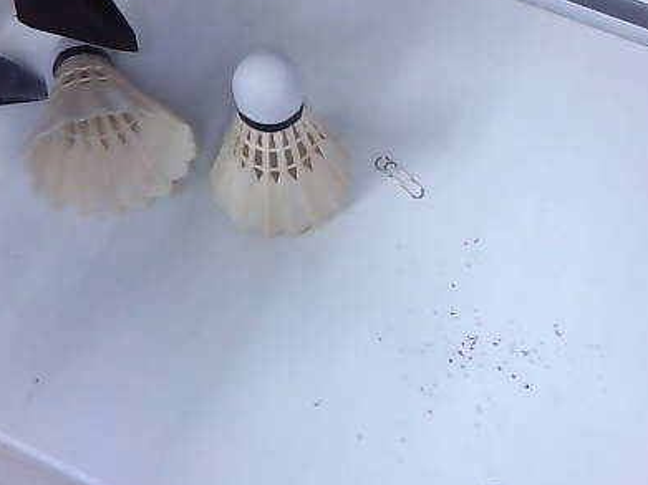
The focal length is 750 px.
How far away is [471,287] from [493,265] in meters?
0.015

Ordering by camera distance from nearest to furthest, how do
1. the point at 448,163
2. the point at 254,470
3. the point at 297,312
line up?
1. the point at 254,470
2. the point at 297,312
3. the point at 448,163

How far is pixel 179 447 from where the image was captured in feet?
1.001

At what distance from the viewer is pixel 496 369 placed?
314 millimetres

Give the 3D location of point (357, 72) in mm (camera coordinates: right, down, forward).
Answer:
(16, -85, 373)

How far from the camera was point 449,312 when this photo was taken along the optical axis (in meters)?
0.324

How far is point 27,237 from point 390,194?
0.160 meters

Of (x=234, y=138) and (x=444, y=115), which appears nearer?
(x=234, y=138)

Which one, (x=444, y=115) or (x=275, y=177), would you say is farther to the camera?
(x=444, y=115)

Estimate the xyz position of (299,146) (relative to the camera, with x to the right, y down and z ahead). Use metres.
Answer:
(-0.010, -0.038, 0.301)

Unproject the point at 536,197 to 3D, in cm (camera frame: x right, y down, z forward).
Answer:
(9.9, -2.1, 34.5)

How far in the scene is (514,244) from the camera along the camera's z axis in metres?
0.335

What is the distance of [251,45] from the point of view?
0.380m

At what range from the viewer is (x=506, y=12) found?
0.387m

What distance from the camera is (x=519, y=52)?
37.7 cm

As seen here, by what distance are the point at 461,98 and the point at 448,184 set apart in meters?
0.049

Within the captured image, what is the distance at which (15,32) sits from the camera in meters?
0.384

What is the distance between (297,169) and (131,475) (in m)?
0.134

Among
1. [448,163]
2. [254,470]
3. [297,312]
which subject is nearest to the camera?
[254,470]

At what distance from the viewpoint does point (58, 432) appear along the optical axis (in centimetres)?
30.8

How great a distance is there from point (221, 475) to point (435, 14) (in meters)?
0.247

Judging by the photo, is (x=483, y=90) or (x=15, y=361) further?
(x=483, y=90)

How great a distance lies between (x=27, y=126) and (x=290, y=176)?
0.136 metres
